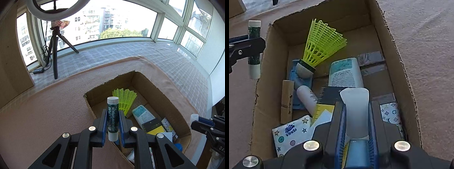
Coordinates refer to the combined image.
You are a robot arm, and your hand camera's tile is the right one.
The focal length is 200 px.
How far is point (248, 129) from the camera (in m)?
0.262
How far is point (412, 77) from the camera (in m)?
0.257
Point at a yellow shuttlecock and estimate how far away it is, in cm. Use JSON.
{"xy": [322, 40], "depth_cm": 26.0}
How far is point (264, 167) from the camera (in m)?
0.066
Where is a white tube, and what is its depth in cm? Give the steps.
Position in the image: (346, 72)
Opposite edges: (329, 72), (361, 72)
Size in the image = 361 − 329 = 32 px
Real size ≈ 4.2 cm
Depth = focal length × real size ÷ size in the image = 200 × 4.2 ÷ 32 = 26.2 cm
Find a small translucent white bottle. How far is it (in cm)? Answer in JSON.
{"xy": [354, 109], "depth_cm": 12.5}
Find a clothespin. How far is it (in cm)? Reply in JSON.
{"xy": [287, 101], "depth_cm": 24.4}
